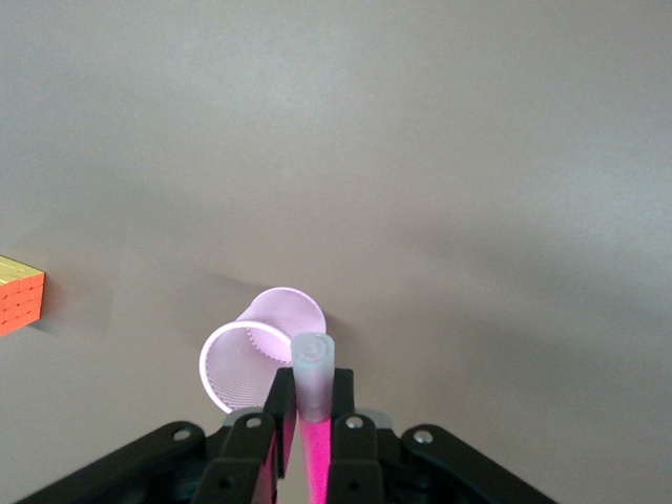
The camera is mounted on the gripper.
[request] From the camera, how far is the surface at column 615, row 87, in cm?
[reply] 32.3 cm
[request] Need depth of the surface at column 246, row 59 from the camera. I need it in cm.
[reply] 36.0 cm
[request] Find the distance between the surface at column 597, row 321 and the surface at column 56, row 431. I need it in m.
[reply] 0.614 m
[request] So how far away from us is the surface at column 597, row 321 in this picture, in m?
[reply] 0.367 m
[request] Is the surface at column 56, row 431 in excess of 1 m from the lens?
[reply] No
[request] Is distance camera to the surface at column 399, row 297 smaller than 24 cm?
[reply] No
